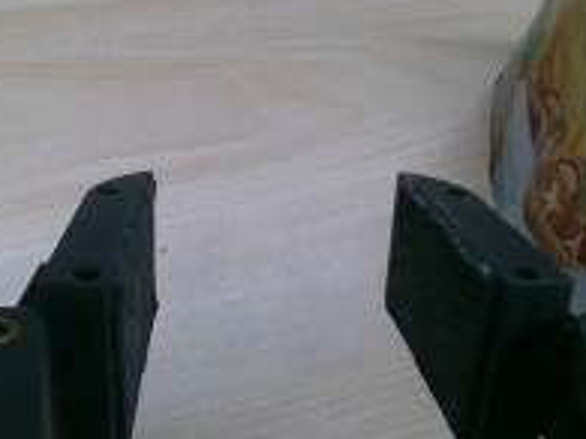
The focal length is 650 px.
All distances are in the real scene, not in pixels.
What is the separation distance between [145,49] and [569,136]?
0.116 meters

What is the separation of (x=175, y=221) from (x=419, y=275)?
77 mm

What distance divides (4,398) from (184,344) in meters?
0.084

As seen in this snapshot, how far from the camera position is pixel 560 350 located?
0.266 ft

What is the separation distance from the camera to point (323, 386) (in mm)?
146

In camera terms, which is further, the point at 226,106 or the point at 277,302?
the point at 226,106

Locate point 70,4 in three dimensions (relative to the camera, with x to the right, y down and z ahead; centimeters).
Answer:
(-6.8, -6.6, 19.4)

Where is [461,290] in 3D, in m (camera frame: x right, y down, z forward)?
(0.022, 0.009, 0.088)

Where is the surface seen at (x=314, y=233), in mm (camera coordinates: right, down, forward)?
(5, 3, 168)

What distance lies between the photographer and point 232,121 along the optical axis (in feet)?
0.596

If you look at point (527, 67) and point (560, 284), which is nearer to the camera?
point (560, 284)

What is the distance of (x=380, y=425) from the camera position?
14.4cm

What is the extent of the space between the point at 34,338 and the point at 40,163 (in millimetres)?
102

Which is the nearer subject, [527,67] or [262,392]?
[262,392]

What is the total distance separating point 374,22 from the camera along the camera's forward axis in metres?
0.218

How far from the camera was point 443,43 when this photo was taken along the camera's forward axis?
21.9 cm

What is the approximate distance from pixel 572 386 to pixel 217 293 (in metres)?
0.091

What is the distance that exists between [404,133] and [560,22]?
0.050 meters

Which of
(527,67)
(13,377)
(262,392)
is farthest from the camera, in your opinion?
(527,67)

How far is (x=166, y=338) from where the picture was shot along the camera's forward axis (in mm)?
144

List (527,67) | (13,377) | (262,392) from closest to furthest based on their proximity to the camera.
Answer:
(13,377)
(262,392)
(527,67)

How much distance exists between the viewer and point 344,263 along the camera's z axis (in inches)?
6.49

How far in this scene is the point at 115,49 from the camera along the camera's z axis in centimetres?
18.8
